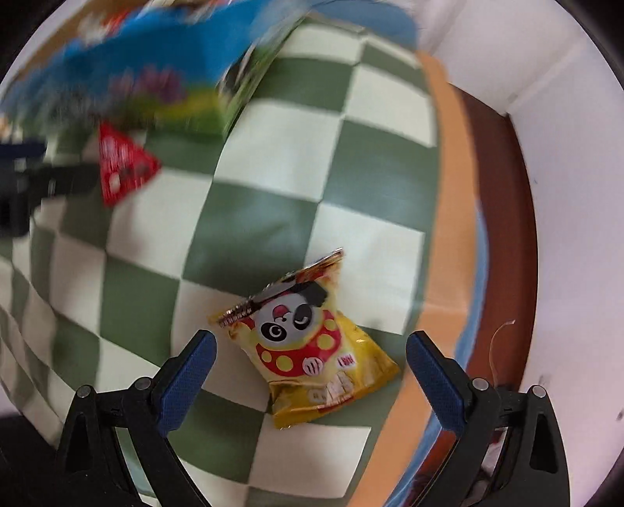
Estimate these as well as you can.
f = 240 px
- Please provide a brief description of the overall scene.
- A gripper with dark blue pads is open above a green-and-white checkered surface, with a shiny packet bearing a cartoon panda face between its jaws. A colorful box and a small red triangular item appear toward the upper left. A pale wall is visible on the right.
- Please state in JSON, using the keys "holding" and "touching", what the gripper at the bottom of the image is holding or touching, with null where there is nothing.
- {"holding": null, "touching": null}
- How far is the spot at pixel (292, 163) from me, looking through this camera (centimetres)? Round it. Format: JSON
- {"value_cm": 15}
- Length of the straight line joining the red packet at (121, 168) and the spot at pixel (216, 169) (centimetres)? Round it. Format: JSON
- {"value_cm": 9}
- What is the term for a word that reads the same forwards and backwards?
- A palindrome.
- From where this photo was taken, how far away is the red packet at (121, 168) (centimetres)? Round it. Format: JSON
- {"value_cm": 13}
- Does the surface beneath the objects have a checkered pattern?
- Yes, the surface has a checkered pattern.
